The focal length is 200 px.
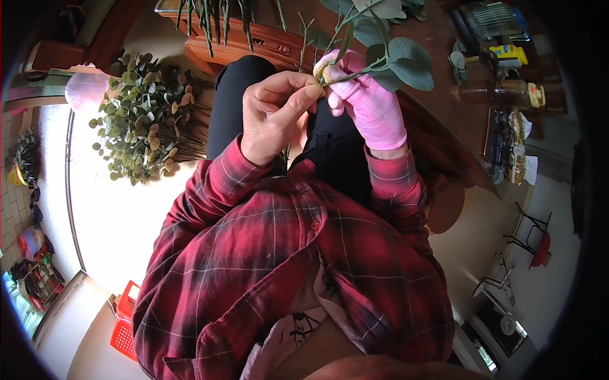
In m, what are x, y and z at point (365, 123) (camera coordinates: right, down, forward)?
(0.082, -0.071, 0.189)

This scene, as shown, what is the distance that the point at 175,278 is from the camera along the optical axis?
0.525 ft

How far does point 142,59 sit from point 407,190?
99.2 centimetres

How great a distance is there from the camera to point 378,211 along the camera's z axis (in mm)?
310

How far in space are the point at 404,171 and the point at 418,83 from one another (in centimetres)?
14.9

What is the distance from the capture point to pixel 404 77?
109 mm

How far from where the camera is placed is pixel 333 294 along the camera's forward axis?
0.157 meters

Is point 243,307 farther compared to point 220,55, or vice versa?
point 220,55

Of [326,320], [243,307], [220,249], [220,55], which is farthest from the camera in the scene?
[220,55]

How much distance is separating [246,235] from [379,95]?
197 millimetres

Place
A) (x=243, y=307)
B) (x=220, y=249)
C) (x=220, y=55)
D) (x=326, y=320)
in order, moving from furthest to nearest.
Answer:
(x=220, y=55) → (x=220, y=249) → (x=326, y=320) → (x=243, y=307)

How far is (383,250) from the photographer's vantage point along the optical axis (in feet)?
0.615

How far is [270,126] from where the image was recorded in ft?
0.615

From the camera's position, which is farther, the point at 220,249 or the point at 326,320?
the point at 220,249

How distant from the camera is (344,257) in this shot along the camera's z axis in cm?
18.7

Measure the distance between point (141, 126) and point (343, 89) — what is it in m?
0.716

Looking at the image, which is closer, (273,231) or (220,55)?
(273,231)

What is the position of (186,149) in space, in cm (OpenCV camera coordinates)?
(-43.9, -17.3, 74.4)

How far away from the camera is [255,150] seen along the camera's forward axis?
0.684ft

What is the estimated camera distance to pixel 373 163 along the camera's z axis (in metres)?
0.251

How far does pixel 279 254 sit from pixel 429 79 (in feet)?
0.667

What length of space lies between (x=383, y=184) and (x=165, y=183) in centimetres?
88.0

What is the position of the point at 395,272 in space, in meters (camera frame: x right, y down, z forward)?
(0.115, 0.090, 0.172)
